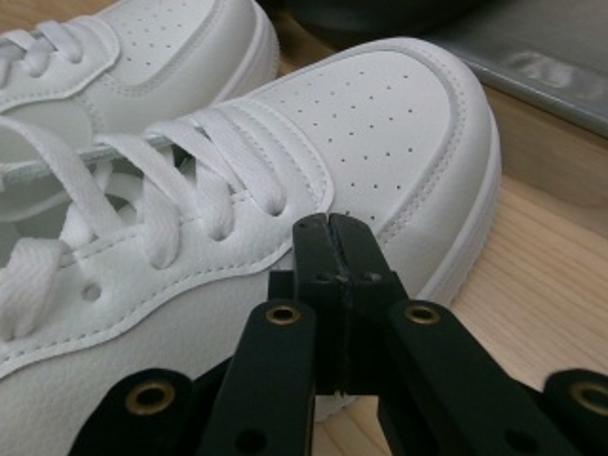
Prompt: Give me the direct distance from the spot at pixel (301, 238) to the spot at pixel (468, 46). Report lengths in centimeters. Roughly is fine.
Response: approximately 17 cm

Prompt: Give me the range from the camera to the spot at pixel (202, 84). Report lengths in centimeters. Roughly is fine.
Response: approximately 18 cm

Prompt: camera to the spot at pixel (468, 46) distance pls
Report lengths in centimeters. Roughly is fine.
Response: approximately 21 cm

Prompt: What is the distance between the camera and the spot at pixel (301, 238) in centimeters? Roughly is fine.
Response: approximately 9 cm

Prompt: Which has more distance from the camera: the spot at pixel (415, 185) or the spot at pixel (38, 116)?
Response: the spot at pixel (38, 116)

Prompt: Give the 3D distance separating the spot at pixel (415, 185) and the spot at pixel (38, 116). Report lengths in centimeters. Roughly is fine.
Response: approximately 14 cm

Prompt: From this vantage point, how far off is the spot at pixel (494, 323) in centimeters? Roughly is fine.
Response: approximately 15 cm

